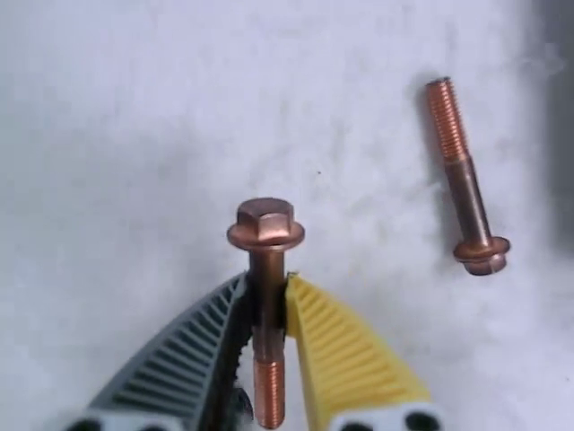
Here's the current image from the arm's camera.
Comparing the copper bolt at 265,224 with point 450,325, the object at greater depth is point 450,325.
Of point 376,290 and point 355,347, the one nearer the lens is point 355,347.
In camera coordinates, point 421,114 has a depth of 5.8 inches.
